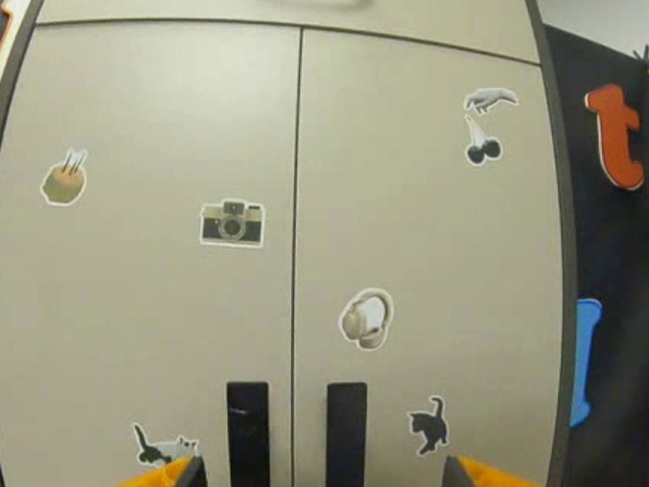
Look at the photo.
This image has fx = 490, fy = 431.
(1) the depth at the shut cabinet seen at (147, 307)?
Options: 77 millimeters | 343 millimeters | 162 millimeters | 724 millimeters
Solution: 343 millimeters
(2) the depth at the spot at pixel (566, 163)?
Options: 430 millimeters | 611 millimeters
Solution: 430 millimeters
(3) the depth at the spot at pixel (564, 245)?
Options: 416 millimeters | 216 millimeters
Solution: 416 millimeters
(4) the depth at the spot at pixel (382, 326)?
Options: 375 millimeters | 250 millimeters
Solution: 375 millimeters
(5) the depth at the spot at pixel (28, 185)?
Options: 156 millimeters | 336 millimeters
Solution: 336 millimeters
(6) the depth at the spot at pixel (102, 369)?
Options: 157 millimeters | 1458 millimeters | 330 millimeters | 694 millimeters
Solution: 330 millimeters
